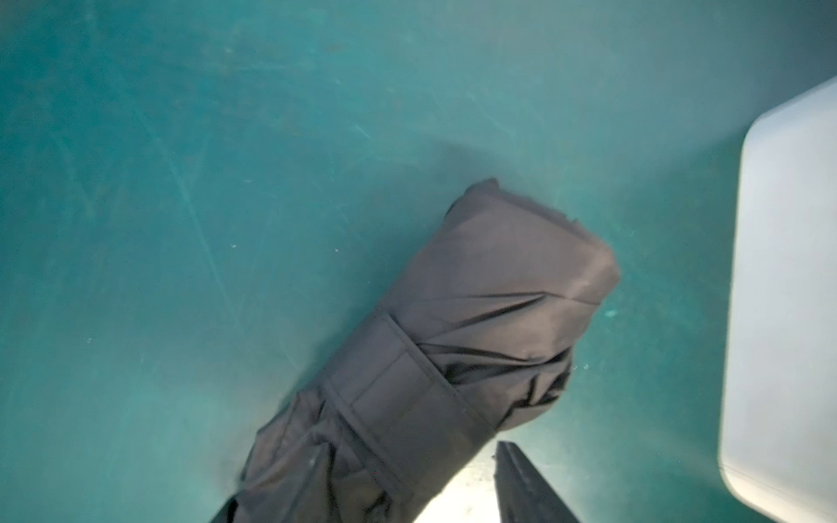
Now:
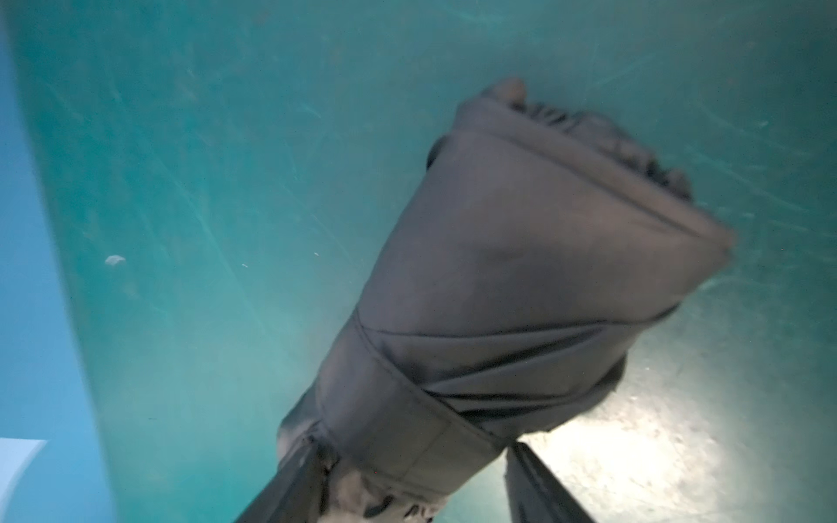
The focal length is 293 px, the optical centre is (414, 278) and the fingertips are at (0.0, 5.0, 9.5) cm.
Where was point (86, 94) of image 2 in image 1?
out of view
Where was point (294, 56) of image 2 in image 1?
[357, 86]
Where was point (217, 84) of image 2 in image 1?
[261, 72]
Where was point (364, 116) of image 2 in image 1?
[411, 152]
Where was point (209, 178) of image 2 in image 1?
[214, 148]
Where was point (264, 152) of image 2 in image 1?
[300, 146]
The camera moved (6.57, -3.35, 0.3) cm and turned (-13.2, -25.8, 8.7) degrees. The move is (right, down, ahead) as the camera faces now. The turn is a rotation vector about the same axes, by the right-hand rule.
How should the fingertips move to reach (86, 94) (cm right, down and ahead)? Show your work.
Match in image 1: out of view, so can't triangulate
Estimated depth ≈ 17.3 cm
Right of the camera ≈ -19.3 cm
Down from the camera ≈ -10.2 cm
Offset = (right, down, depth) − fingertips = (-19.3, -10.2, 17.3) − (0.0, 5.0, 9.5) = (-19.3, -15.2, 7.8) cm
Between the fingers? no
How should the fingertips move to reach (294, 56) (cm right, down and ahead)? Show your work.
Match in image 1: (357, 86)
Lens distortion: small
Corrected for the turn = (357, 86) rotated by (13.2, 25.8, -8.7) degrees = (453, -24)
Parallax in x = 453 − 294 = 159 px
Pixels from centre = 453 − 414 = 39 px
Depth = (focal length × move right − pixels from centre × move ahead) ÷ parallax = (293 × 6.57 − 39 × 0.3) ÷ 159 = (1925.01 − 11.7) ÷ 159 = 1913.31 ÷ 159 = 12.0 cm
Right of the camera ≈ -5.0 cm
Down from the camera ≈ -8.5 cm
Offset = (right, down, depth) − fingertips = (-5.0, -8.5, 12.0) − (0.0, 5.0, 9.5) = (-5.0, -13.5, 2.5) cm
Between the fingers? no
